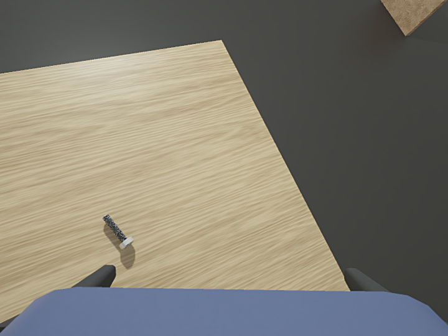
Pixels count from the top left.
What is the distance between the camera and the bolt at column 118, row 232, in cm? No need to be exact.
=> 24 centimeters.
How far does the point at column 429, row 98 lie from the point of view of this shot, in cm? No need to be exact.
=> 190 centimeters.
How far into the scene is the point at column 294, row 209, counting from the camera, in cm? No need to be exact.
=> 30 centimeters.
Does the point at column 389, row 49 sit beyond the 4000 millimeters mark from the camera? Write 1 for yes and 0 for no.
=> 0
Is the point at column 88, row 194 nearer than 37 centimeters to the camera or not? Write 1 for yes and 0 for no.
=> 1
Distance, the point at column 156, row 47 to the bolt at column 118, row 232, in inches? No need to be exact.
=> 54 inches.
